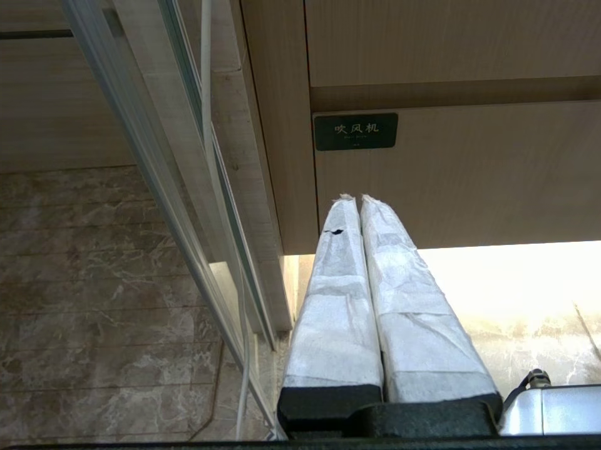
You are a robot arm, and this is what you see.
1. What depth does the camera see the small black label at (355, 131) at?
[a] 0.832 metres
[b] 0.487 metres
[b] 0.487 metres
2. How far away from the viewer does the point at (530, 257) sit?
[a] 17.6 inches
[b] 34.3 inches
[b] 34.3 inches
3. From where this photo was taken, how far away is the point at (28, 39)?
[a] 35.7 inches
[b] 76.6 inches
[a] 35.7 inches
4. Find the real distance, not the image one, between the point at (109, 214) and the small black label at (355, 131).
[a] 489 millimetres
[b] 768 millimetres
[b] 768 millimetres
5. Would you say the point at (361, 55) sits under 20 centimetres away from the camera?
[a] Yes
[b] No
[b] No
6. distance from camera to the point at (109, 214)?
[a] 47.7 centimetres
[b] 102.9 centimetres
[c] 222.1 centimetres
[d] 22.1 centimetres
[b] 102.9 centimetres
